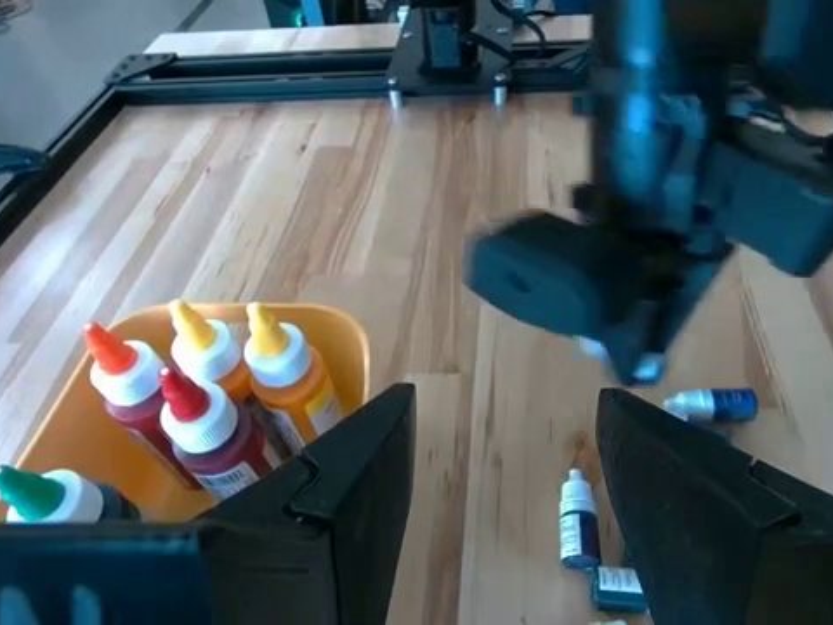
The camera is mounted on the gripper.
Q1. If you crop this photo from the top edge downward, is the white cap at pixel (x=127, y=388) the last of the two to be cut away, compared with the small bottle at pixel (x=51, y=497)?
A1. No

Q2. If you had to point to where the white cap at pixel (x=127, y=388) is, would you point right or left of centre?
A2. Left

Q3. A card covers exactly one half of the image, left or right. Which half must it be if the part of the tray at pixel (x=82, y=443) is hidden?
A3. Left

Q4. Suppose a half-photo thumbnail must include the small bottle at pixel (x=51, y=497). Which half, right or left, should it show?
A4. Left

